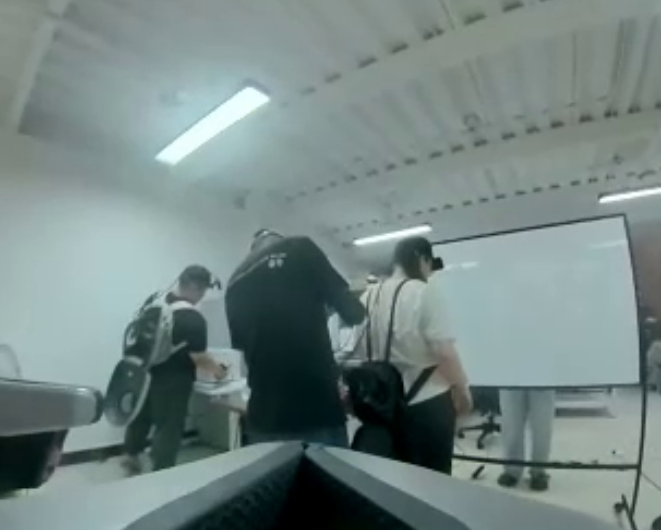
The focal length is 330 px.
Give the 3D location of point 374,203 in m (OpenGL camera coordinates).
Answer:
(0.721, 1.004, -5.398)

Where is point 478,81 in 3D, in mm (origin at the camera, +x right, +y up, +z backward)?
(1329, 1612, -2617)

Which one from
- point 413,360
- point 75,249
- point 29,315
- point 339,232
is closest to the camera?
point 413,360

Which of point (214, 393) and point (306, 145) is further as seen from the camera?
point (306, 145)

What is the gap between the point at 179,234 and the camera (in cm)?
389.9

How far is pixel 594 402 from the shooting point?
162.90 inches

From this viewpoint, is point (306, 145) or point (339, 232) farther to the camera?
point (339, 232)

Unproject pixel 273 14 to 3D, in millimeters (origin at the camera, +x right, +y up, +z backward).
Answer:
(-360, 1716, -1927)

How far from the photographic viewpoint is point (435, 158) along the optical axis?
397.6 cm

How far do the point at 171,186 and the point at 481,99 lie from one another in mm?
3646

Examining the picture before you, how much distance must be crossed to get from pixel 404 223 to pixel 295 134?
3489mm

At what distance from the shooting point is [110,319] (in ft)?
9.92

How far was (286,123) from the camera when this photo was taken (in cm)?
306.4

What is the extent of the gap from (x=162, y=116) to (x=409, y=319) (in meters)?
2.98

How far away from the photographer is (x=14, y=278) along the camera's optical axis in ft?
7.45

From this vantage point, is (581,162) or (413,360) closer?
(413,360)

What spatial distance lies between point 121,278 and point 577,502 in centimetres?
462.2

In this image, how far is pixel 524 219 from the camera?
5.18 m

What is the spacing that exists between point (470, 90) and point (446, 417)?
8.994 ft

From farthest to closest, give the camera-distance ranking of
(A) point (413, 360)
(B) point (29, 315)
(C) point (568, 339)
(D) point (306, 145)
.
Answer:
(D) point (306, 145)
(B) point (29, 315)
(C) point (568, 339)
(A) point (413, 360)

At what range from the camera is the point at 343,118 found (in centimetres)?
319.1

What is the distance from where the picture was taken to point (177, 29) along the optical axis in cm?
193.6

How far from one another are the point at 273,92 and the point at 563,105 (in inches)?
112.91
